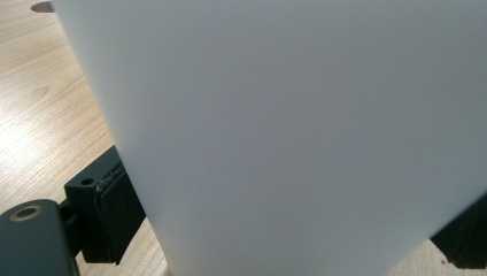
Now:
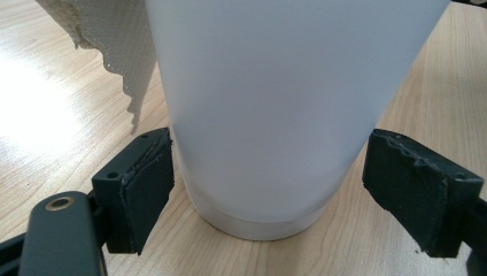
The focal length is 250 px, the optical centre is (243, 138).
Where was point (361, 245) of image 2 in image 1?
out of view
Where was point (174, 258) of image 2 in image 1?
out of view
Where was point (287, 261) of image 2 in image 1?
out of view
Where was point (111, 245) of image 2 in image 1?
on the gripper
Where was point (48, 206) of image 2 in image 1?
on the gripper
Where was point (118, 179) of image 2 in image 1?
on the gripper
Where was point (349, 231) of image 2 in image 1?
out of view
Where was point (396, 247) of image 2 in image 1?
out of view
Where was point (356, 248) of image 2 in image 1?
out of view
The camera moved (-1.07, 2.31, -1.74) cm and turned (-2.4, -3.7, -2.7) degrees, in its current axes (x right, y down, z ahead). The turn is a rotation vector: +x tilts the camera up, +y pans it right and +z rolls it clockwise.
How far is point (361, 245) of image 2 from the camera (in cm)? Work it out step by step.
Match in image 1: out of view, so can't triangulate
Estimated depth ≈ 12.0 cm
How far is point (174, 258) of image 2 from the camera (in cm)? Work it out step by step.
Match in image 1: out of view, so can't triangulate
Estimated depth ≈ 11.3 cm
